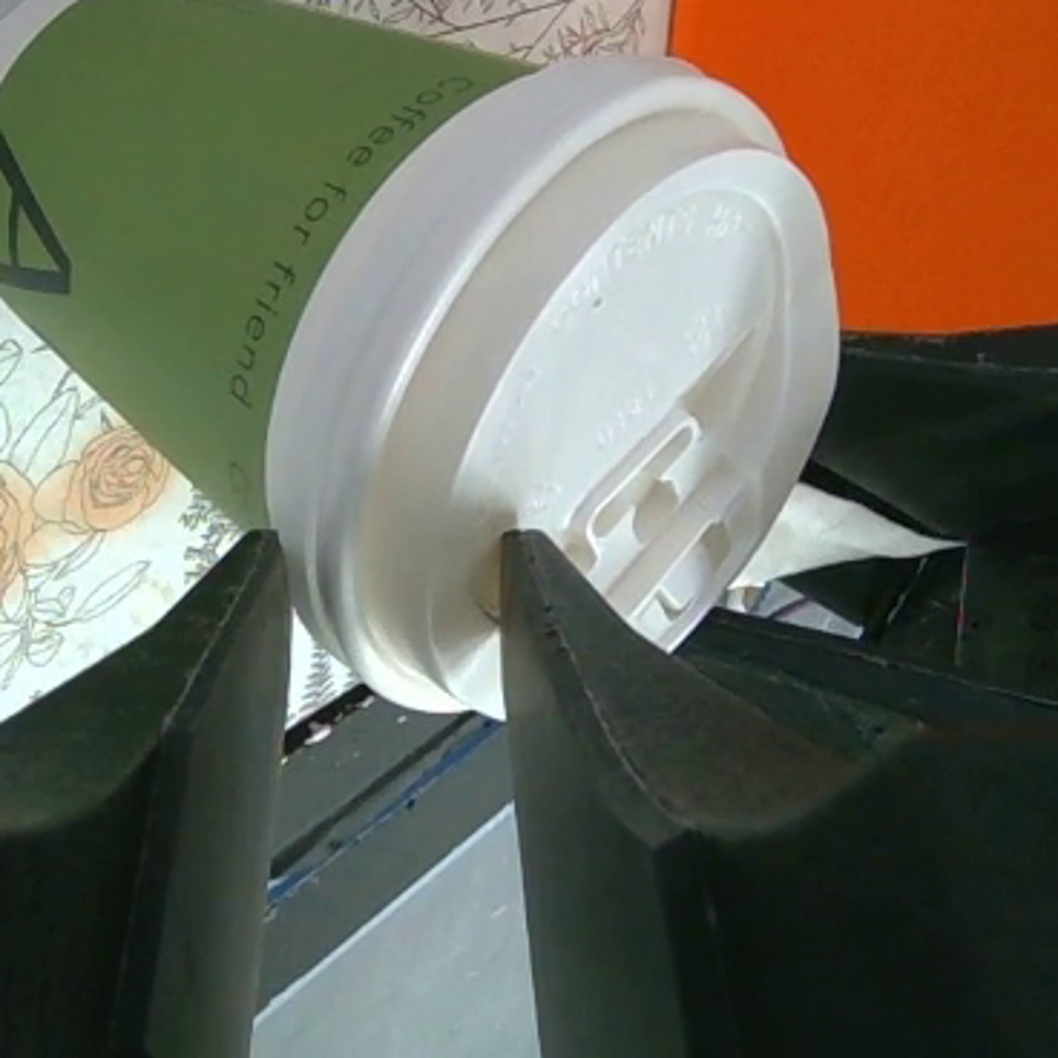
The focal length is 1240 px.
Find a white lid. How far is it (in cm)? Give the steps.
Pixel: (559, 363)
Edge pixels: (362, 673), (743, 101)
Span in pixels = sqrt((743 - 362)**2 + (673 - 101)**2) = 687 px
True span ~ 7.9 cm
Distance from the camera = focal length * true span / span in pixels = 1240 * 7.9 / 687 = 14.3 cm
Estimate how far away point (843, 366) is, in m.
0.203
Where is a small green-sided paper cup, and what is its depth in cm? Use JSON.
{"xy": [185, 125], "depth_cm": 15.8}
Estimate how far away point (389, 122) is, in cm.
14.0
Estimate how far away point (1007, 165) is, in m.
0.305
